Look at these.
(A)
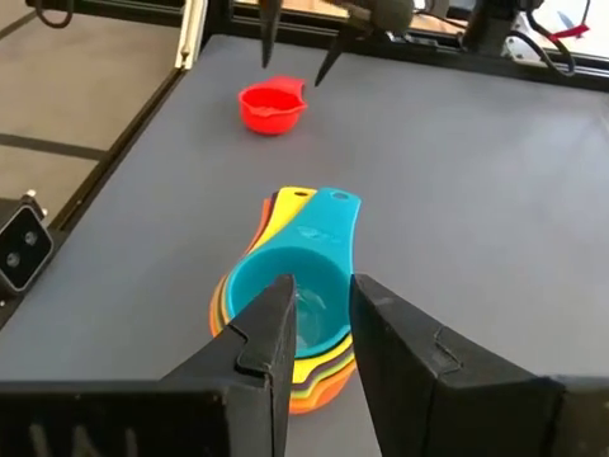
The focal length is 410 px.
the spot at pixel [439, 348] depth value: 7 centimeters.
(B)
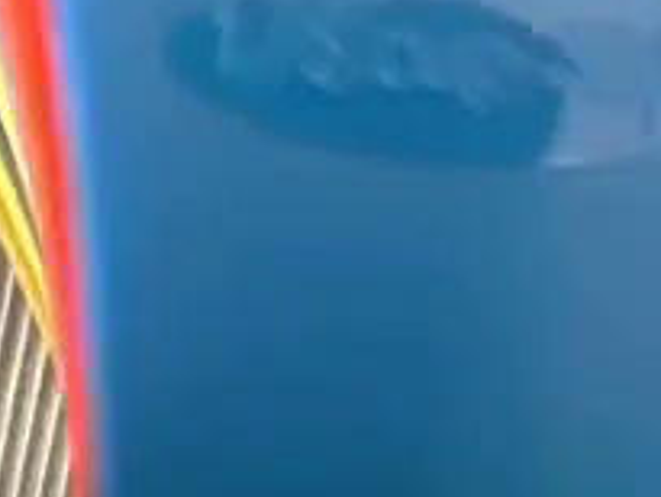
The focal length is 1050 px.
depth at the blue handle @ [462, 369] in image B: 5 centimeters.
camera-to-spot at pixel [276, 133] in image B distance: 5 centimeters.
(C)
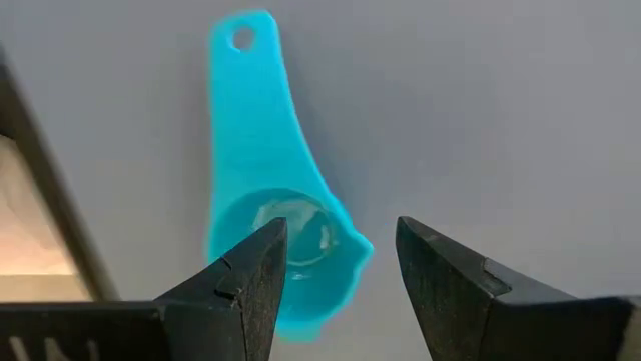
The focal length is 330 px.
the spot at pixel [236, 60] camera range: 14 centimeters.
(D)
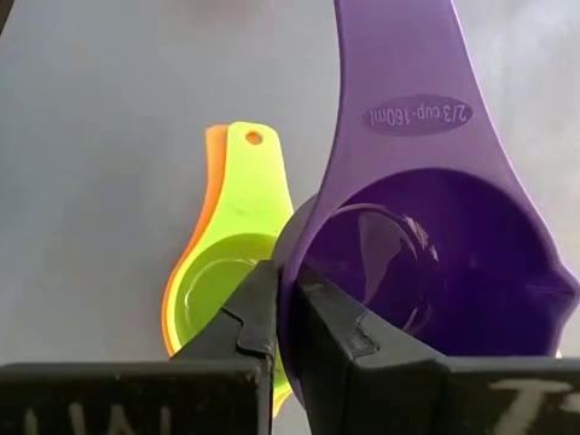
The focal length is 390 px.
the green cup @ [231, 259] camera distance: 19 centimeters.
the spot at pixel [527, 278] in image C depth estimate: 7 centimeters.
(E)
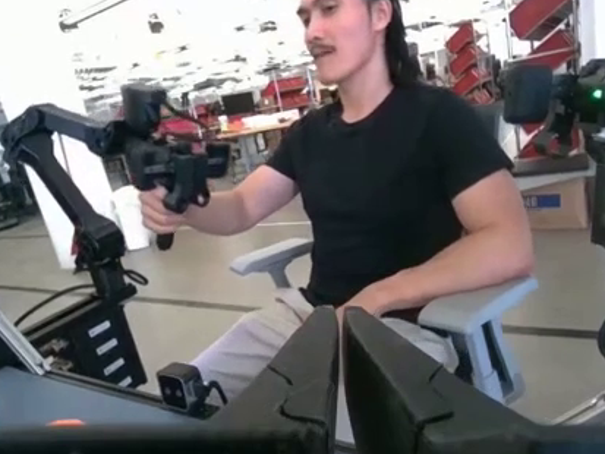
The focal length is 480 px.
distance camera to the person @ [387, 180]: 75 centimeters.
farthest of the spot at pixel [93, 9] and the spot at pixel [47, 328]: The spot at pixel [93, 9].
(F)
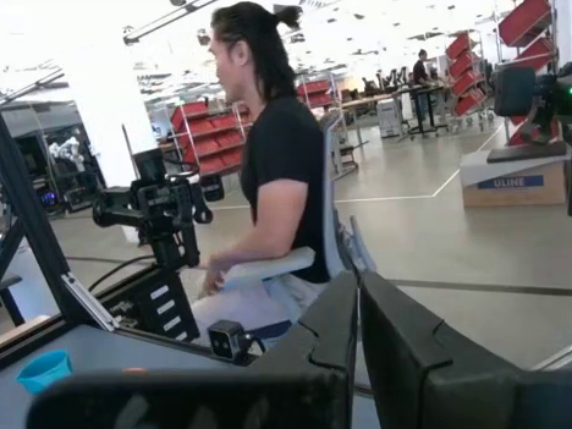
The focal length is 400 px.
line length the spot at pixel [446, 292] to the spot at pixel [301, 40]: 372 centimeters.
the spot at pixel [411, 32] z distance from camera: 440 centimeters.
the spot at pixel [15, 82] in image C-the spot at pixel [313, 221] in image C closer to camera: The spot at pixel [313, 221] in image C.
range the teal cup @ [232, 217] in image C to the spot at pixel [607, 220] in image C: 17 centimeters.
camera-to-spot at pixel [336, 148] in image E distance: 80 centimeters.
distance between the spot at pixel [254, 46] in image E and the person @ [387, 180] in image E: 446 centimeters.
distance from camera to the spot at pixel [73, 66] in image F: 362 centimeters.
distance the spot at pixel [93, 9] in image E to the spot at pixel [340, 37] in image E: 440 centimeters.
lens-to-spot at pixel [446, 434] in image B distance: 5 centimeters.
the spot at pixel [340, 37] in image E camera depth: 73 centimeters.
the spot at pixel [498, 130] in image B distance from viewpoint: 5 centimeters.
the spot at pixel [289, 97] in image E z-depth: 472 centimeters.
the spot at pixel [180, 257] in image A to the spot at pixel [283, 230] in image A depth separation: 6 centimeters.
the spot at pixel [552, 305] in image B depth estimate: 5 centimeters.
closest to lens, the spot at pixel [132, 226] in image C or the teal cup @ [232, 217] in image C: The teal cup @ [232, 217] in image C.
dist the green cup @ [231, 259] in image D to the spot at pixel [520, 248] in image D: 12 centimeters.
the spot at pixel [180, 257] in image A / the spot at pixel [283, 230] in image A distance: 10 centimeters.
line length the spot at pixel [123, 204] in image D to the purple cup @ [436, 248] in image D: 17 centimeters.
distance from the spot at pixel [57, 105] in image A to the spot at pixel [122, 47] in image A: 60 centimeters.
